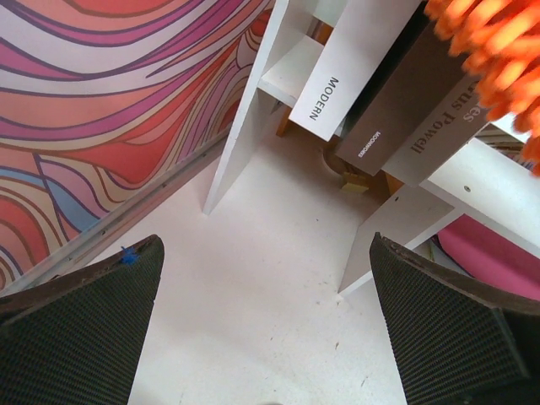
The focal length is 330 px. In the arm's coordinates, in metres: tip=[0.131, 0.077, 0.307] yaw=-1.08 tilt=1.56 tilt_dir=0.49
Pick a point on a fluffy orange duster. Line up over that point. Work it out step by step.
Fluffy orange duster: pixel (498, 31)
Where the gripper would land: (173, 377)
Error right in the picture ≈ 0.065 m
Error up in the picture ≈ 0.058 m
Picture right, in the arm's axes = (cos(yaw), sin(yaw)) = (cos(-1.08), sin(-1.08)) = (0.471, -0.882)
Picture up, in the arm's axes = (-sin(yaw), cos(yaw)) = (0.882, 0.471)
Move = error right × picture right + error up × picture up = 0.065 × (0.471, -0.882) + 0.058 × (0.882, 0.471) = (0.082, -0.030) m
New position = tip + move = (0.131, 0.077) + (0.082, -0.030) = (0.213, 0.047) m
Length of the move = √(0.082² + (-0.030)²) = 0.087 m
Lined up before moving (within 0.02 m)? 0.087 ≥ 0.02, so no
